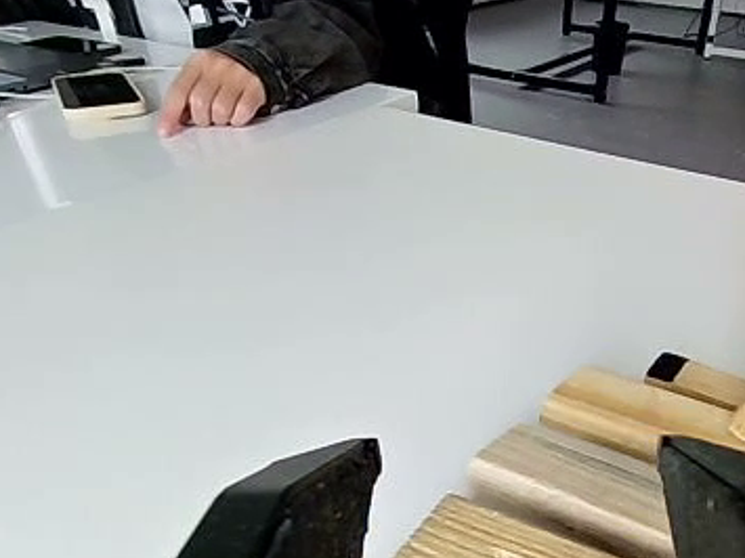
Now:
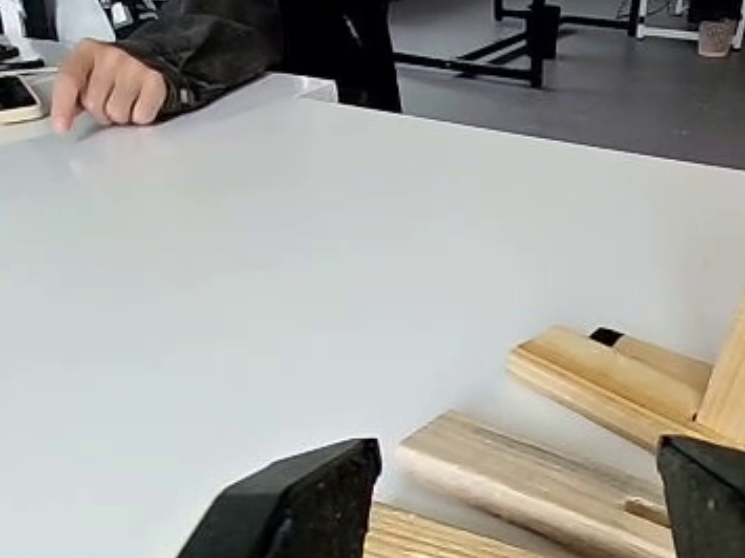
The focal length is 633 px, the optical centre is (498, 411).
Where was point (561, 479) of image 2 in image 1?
[635, 491]
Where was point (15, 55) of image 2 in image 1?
[118, 52]
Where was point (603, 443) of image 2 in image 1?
hidden
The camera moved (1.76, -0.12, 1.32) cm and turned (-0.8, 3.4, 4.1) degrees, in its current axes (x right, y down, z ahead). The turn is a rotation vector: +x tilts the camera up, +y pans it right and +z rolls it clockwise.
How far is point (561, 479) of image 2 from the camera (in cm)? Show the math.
Match in image 1: (635, 491)
Lens distortion: small
Without the rotation = (635, 491) rotated by (0.8, -3.4, -4.1) degrees = (601, 473)
Shift in x = 601 - 561 = 40 px
Pixels from centre = 601 - 498 = 103 px
Depth = (focal length · move right - pixels from centre · move ahead) / shift = (633 · 1.76 - 103 · 1.32) / 40 = (1114.08 - 135.96) / 40 = 978.12 / 40 = 24.5 cm
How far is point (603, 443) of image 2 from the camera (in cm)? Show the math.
Match in image 1: hidden, so can't triangulate
Estimated depth ≈ 29.6 cm
